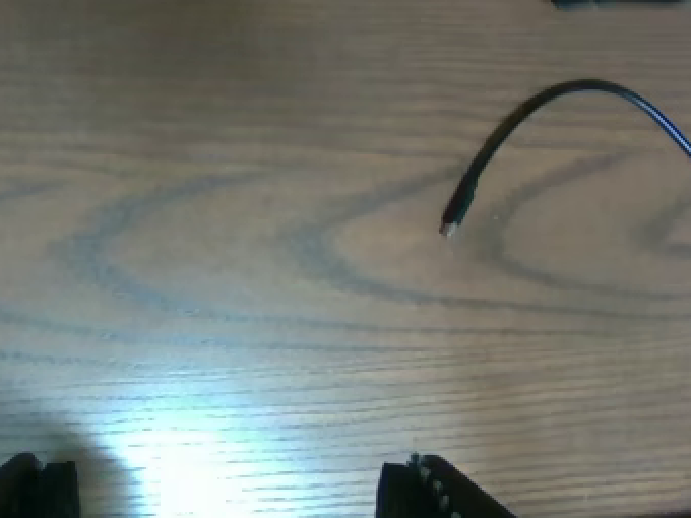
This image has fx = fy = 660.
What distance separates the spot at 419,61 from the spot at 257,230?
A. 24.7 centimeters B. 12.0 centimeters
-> B
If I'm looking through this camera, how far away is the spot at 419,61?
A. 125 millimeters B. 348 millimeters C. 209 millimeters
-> B
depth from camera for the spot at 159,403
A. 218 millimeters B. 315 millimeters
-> B
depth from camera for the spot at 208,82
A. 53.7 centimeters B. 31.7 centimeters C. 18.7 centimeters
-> B
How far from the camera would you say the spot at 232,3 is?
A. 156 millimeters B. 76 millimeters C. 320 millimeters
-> C
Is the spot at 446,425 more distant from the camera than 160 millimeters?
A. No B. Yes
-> B
